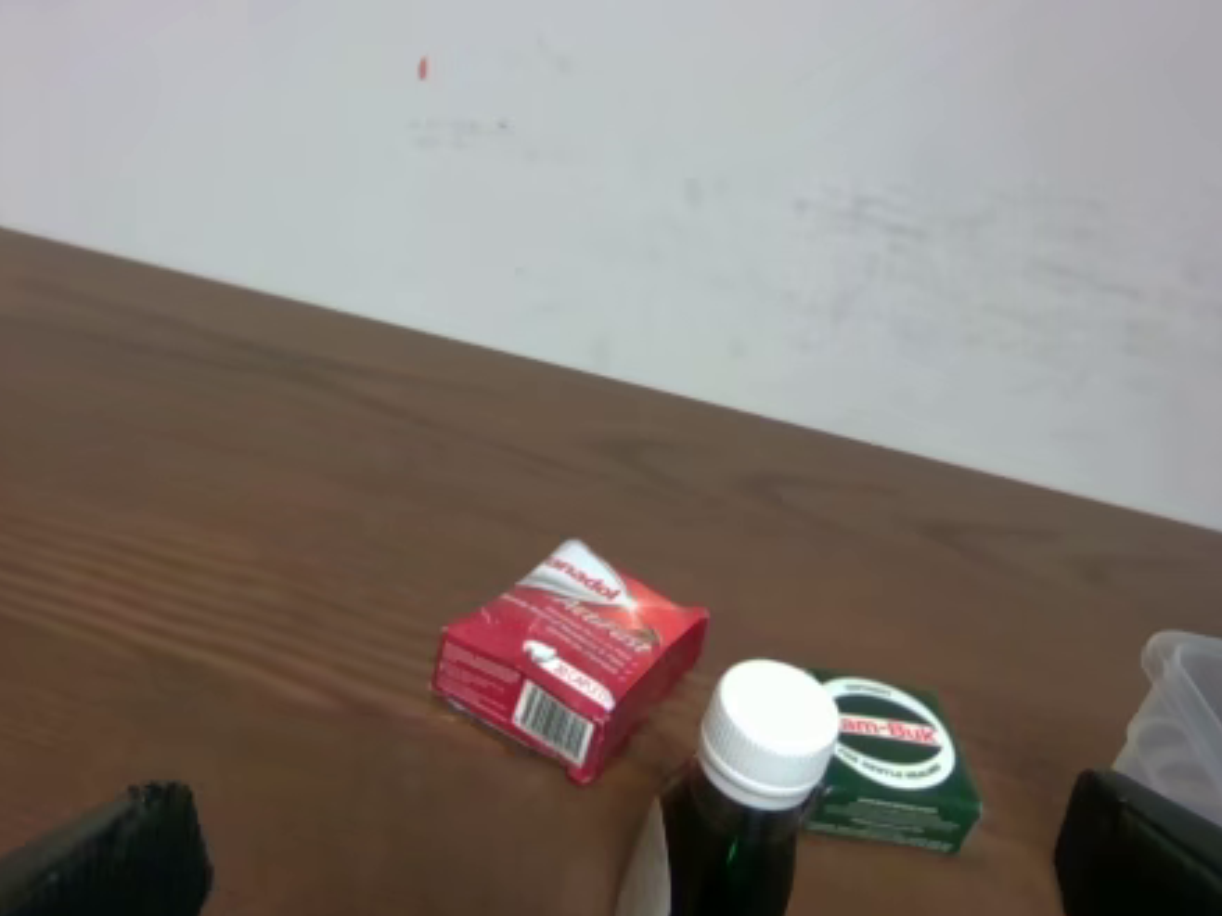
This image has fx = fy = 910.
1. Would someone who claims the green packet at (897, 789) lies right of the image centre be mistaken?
no
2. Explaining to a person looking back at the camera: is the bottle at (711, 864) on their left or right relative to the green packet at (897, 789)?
right
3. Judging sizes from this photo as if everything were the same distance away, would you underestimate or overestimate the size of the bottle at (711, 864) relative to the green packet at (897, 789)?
overestimate
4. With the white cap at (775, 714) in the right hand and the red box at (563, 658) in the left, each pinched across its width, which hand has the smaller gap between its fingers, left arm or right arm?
right arm
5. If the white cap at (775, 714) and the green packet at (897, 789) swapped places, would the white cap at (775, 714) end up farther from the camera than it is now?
yes
